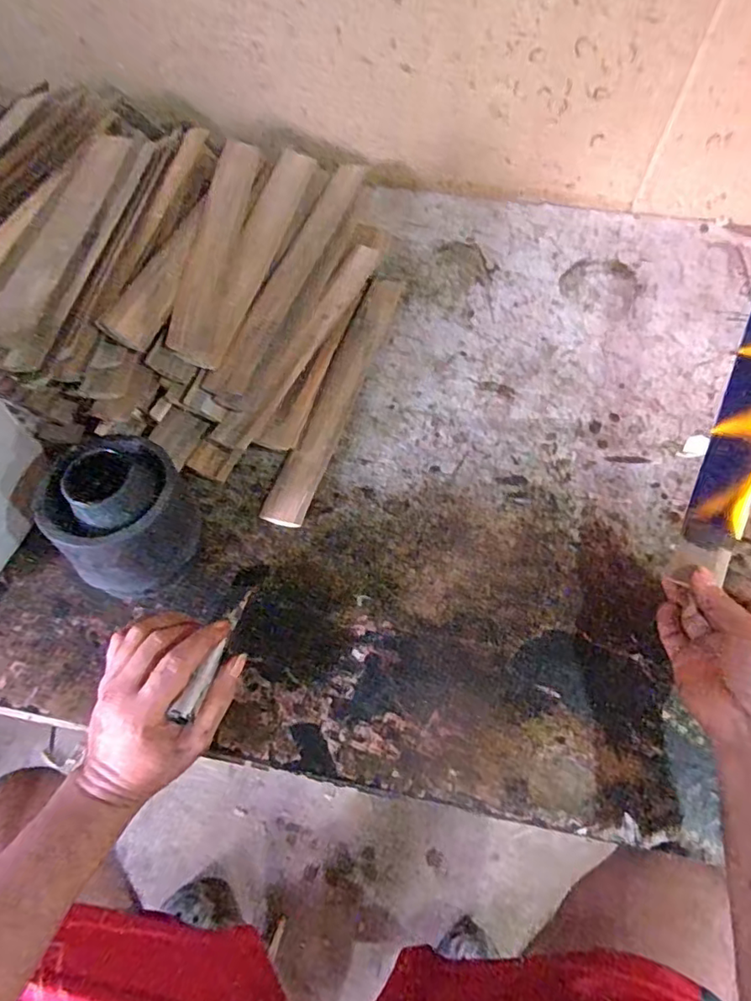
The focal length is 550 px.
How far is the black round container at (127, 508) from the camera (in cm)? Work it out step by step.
Edge pixels: (67, 450), (178, 578)
Physical size ~ 13.8 cm
Apparent size = sqrt((178 - 67)**2 + (578 - 450)**2) = 169 px
Depth = focal length * physical size / apparent size = 550 * 13.8 / 169 = 44.9 cm
